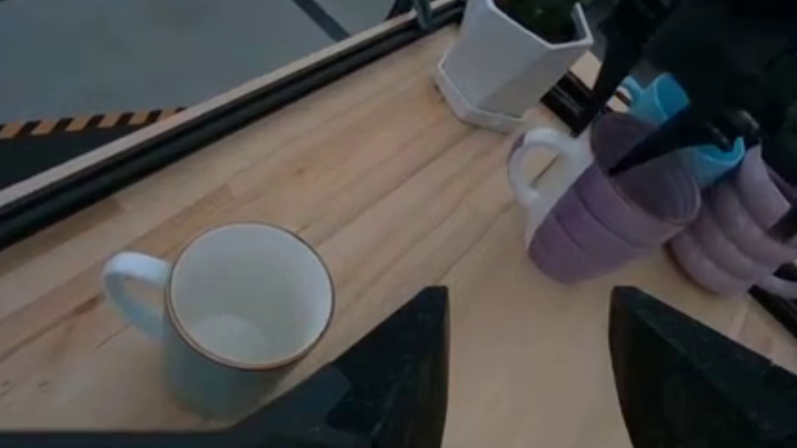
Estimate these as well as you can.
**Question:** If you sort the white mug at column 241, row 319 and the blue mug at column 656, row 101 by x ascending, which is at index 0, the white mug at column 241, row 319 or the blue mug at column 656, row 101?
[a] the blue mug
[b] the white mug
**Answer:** [b]

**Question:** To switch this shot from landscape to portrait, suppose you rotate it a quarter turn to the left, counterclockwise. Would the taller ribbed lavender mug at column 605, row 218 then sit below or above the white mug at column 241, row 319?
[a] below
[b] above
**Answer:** [b]

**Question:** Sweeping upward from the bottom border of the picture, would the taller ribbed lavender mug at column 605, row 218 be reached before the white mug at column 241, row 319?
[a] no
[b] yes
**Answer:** [a]

